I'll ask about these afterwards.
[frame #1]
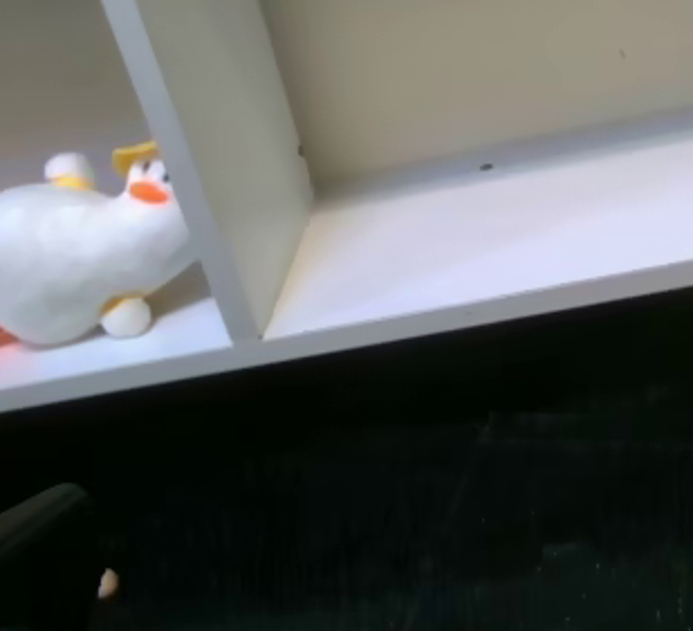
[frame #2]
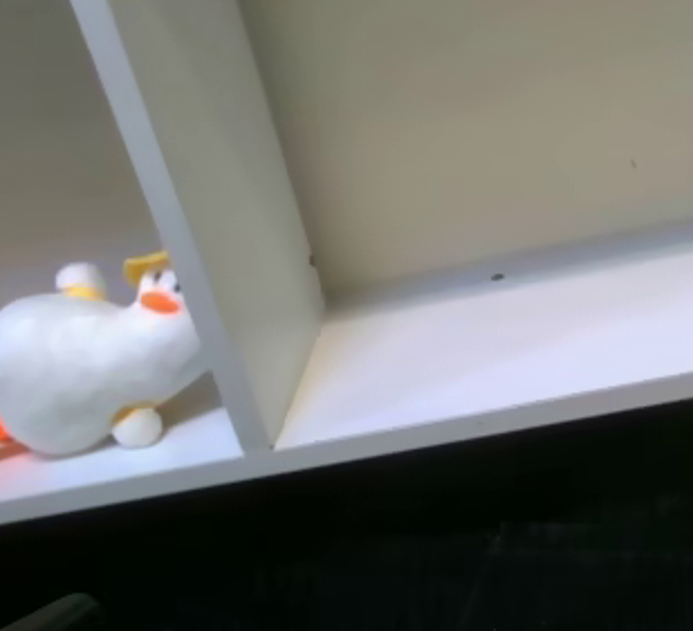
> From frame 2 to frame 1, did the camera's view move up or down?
down
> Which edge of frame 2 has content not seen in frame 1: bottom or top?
top
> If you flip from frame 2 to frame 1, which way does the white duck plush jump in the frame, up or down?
up
